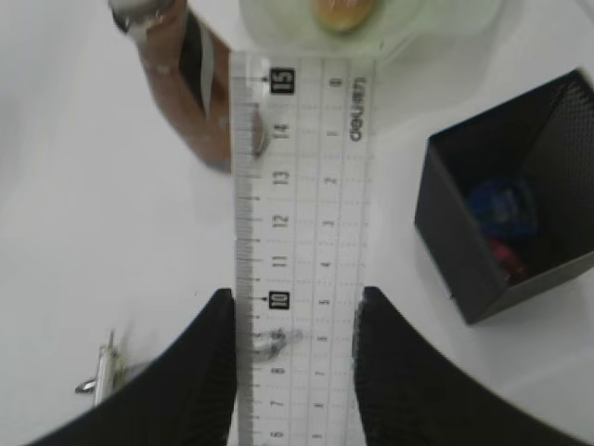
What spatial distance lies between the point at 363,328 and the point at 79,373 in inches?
10.63

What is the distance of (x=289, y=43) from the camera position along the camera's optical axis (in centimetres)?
33.1

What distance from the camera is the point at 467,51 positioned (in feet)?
1.11

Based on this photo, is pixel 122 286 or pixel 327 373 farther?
pixel 122 286

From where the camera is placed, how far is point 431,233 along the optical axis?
267 millimetres

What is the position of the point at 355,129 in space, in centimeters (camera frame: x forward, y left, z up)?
(9.8, -1.2, 1.6)

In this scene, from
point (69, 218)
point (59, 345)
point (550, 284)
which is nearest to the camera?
point (550, 284)

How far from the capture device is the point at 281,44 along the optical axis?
31.9cm

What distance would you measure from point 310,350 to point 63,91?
1.254 feet

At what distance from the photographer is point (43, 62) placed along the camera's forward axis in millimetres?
420

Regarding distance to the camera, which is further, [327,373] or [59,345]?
[59,345]

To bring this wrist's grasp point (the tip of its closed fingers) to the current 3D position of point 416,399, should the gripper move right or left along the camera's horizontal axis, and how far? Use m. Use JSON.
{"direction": "right", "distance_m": 0.019}

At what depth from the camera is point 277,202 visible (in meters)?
0.10

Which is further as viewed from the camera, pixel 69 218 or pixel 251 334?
pixel 69 218

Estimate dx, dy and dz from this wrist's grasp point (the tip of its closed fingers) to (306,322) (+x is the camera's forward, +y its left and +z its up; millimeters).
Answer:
(-10, -3, -3)

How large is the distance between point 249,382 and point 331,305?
1.18 inches

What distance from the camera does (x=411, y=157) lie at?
317 mm

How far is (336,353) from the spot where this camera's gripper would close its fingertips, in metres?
0.02

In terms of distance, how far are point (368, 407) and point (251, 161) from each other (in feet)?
0.21

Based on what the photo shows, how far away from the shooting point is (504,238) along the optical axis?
0.27m

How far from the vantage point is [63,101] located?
1.309 ft

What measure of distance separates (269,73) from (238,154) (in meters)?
0.02

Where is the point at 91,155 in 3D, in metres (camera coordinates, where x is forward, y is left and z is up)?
(0.372, 0.169, 0.040)

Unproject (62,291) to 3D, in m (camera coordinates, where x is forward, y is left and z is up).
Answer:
(0.333, 0.171, -0.062)

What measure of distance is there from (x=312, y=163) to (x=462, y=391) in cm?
5.2

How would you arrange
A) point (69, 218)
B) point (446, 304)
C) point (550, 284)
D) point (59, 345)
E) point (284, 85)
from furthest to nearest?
point (69, 218), point (59, 345), point (446, 304), point (550, 284), point (284, 85)

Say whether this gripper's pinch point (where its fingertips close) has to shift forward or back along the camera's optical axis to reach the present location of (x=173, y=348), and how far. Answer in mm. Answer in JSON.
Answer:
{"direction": "back", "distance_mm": 32}
